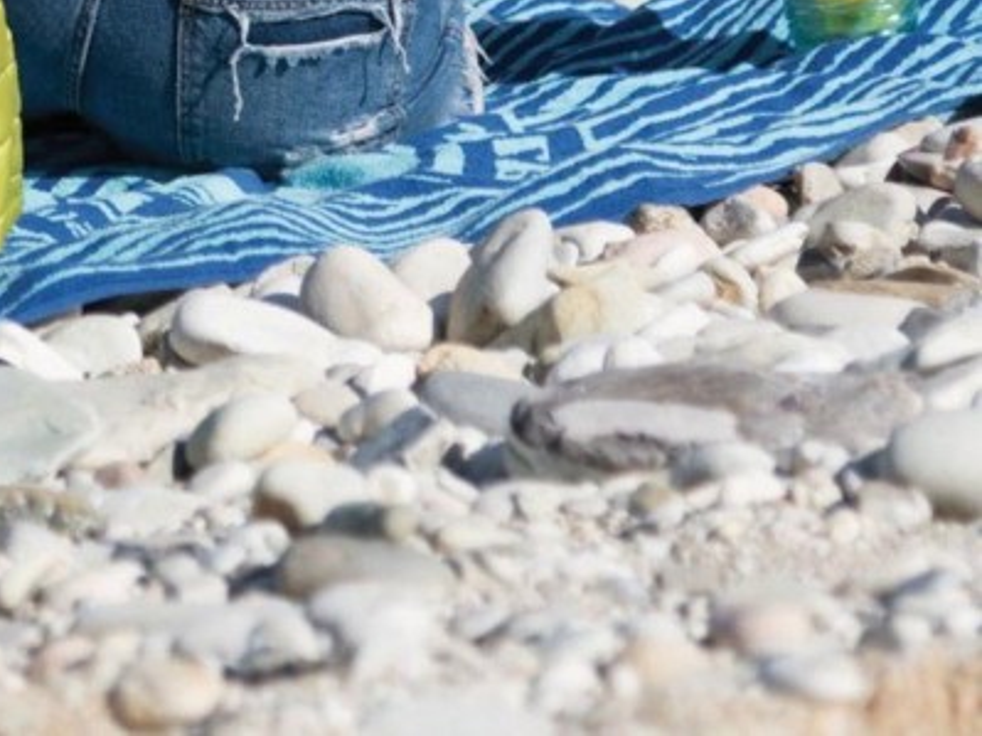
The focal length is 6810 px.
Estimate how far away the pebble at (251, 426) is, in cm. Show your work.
Endpoints: (186, 467), (294, 400)
True span ≈ 9.4 cm
Apparent span = √((294 − 186)² + (467 − 400)²) = 127 px
Depth = focal length × true span ÷ apparent span = 6810 × 9.4 ÷ 127 = 504.0 cm
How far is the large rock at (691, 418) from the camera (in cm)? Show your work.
Endpoints: (511, 429), (919, 398)
True span ≈ 29.0 cm
Apparent span = √((919 − 511)² + (429 − 398)²) = 409 px
Depth = focal length × true span ÷ apparent span = 6810 × 29.0 ÷ 409 = 482.9 cm
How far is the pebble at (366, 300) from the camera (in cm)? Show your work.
Endpoints: (311, 263), (429, 346)
True span ≈ 11.7 cm
Apparent span = √((429 − 311)² + (346 − 263)²) = 144 px
Depth = focal length × true span ÷ apparent span = 6810 × 11.7 ÷ 144 = 553.3 cm
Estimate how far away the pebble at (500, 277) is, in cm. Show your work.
Endpoints: (554, 232), (448, 339)
True span ≈ 12.2 cm
Apparent span = √((554 − 448)² + (339 − 232)²) = 151 px
Depth = focal length × true span ÷ apparent span = 6810 × 12.2 ÷ 151 = 550.2 cm
